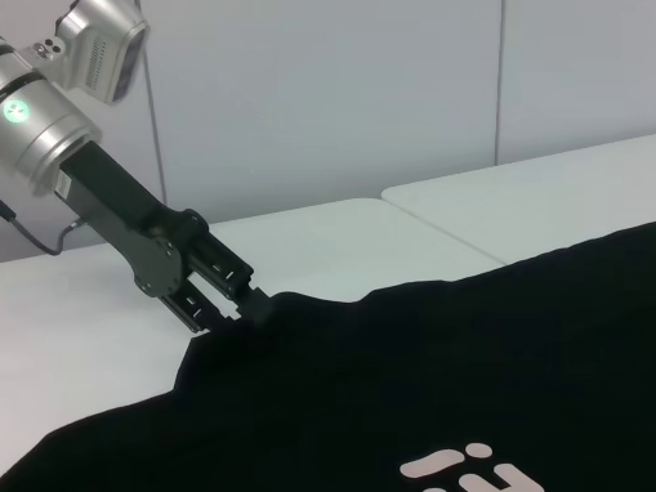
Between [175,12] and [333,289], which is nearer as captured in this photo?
[333,289]

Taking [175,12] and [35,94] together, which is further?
[175,12]

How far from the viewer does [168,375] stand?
0.50m

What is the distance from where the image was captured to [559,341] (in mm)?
510

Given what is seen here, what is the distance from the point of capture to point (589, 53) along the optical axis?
0.93 m

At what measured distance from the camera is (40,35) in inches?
27.96

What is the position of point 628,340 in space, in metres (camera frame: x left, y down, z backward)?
(-0.195, 0.062, -0.507)

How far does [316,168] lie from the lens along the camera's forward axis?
2.789 feet

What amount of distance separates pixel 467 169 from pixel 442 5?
0.629 feet

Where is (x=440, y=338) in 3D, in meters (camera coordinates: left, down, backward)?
(-0.075, 0.062, -0.519)

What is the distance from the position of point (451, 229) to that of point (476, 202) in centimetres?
8.3

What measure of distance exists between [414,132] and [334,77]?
4.63 inches

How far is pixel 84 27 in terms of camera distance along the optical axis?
0.52m

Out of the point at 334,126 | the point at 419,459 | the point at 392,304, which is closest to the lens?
the point at 419,459

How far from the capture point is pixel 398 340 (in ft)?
1.69

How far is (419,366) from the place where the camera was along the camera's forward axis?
487 mm

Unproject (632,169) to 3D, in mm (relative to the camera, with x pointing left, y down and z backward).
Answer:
(-340, -86, -871)

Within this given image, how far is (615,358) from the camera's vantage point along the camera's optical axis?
488 mm

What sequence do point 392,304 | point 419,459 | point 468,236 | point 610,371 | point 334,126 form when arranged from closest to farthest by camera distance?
1. point 419,459
2. point 610,371
3. point 392,304
4. point 468,236
5. point 334,126

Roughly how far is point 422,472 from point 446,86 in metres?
0.57

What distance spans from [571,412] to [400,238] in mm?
300

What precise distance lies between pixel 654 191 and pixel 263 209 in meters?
0.41

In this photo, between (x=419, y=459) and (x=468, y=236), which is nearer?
(x=419, y=459)
